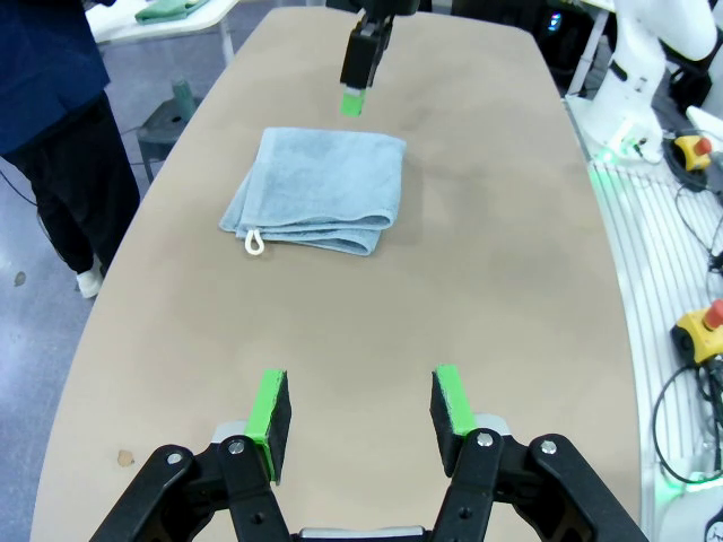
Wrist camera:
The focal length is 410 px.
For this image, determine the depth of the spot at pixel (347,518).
Roughly 30.0 centimeters.
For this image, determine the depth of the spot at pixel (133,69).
Roughly 231.2 centimeters.
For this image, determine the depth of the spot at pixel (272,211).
Roughly 46.3 centimeters.
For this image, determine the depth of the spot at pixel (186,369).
Roughly 36.6 centimeters.
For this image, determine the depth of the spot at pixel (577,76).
Roughly 168.5 centimeters.
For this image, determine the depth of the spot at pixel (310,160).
Roughly 50.8 centimeters.
